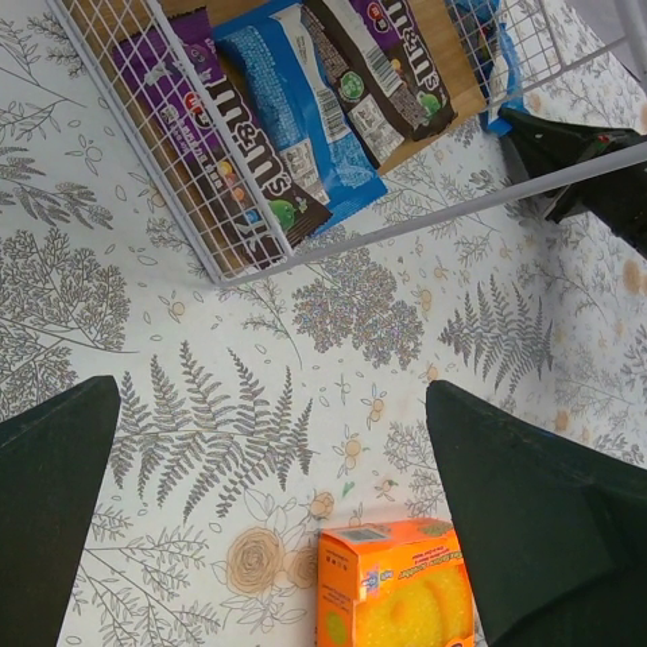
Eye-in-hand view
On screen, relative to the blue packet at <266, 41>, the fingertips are lower.
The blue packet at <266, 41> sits 0.24 m from the gripper's fingertips.
